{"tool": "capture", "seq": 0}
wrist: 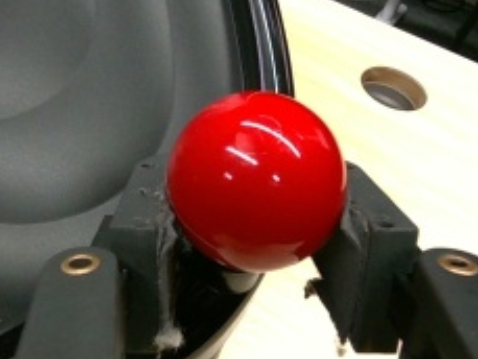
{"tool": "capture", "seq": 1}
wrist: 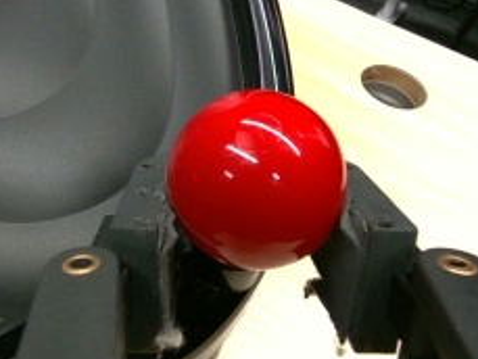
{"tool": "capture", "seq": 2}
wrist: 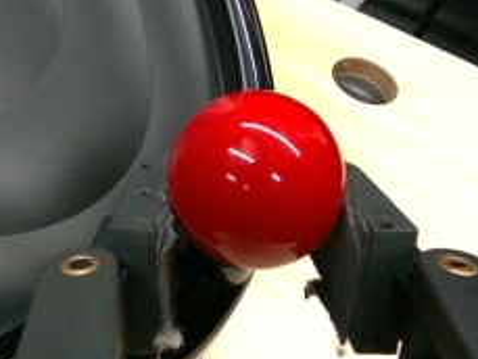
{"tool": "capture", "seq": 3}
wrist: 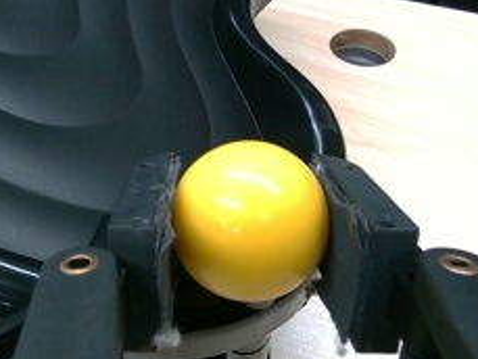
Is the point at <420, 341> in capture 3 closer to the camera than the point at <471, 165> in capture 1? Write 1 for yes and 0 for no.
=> 1
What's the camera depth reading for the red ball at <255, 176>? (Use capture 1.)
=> 7.9 centimeters
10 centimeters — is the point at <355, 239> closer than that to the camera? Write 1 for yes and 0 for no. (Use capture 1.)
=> 1
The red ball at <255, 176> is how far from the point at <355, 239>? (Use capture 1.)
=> 2.1 centimeters
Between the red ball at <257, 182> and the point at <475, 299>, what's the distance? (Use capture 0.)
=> 3.6 centimeters
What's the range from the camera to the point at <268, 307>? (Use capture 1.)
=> 21.6 centimeters
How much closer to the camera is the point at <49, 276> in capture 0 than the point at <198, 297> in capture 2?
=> 3.4 centimeters
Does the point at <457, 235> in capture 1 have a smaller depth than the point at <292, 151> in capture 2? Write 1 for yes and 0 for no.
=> 0
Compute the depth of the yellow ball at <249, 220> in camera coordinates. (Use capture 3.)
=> 8.3 centimeters
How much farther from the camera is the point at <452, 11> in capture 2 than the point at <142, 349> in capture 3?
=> 160.5 centimeters
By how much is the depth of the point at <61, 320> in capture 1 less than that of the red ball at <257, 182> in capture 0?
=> 2.2 centimeters
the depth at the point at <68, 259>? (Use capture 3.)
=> 7.0 centimeters
